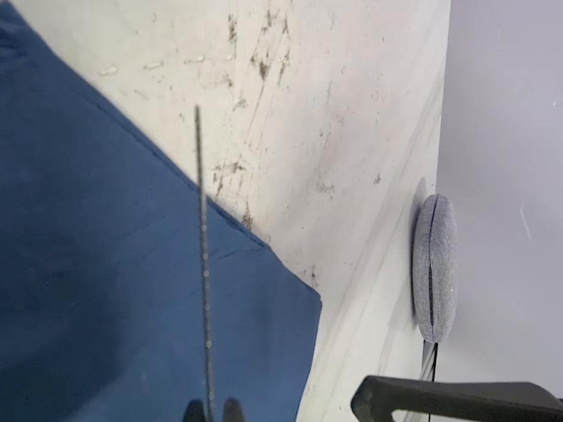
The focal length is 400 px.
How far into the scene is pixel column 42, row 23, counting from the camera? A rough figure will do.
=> I'd say 7 centimetres.
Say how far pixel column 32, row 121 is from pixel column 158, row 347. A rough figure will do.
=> Close to 7 centimetres.
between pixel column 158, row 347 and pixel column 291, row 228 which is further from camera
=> My answer is pixel column 291, row 228.
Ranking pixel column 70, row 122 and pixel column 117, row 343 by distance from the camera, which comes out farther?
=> Pixel column 117, row 343 lies farther out.
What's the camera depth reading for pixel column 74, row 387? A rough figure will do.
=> Estimated at 9 centimetres.
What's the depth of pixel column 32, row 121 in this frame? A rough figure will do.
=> 7 centimetres.
